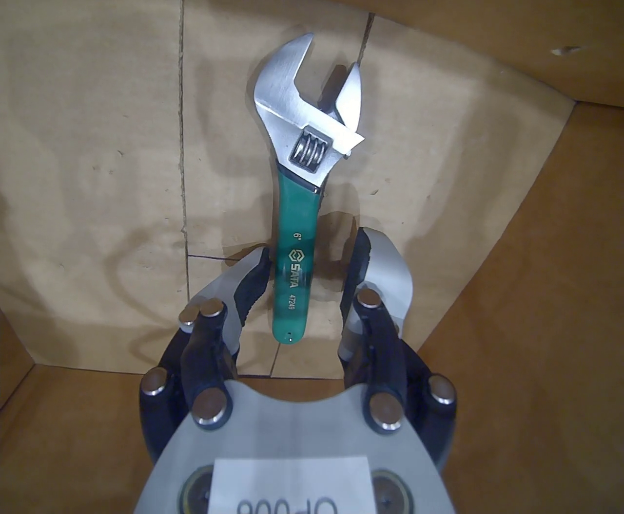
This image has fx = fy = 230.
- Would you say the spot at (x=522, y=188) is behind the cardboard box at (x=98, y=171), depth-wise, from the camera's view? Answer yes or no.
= Yes
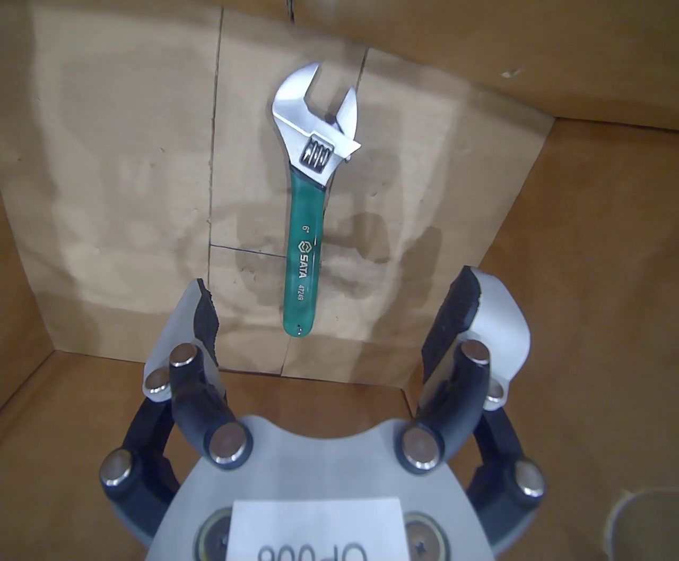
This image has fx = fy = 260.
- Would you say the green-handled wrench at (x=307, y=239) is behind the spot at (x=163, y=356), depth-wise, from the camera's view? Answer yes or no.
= Yes
